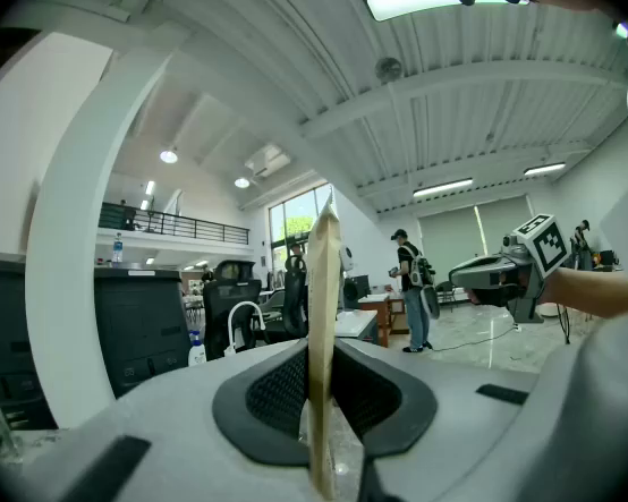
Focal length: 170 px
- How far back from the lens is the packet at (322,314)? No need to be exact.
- That's 8cm.
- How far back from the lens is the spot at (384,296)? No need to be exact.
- That's 267cm.
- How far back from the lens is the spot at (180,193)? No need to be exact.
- That's 519cm.
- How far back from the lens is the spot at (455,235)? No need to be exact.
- That's 401cm.
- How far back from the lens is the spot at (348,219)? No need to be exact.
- That's 530cm.
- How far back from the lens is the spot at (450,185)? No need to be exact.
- That's 270cm.
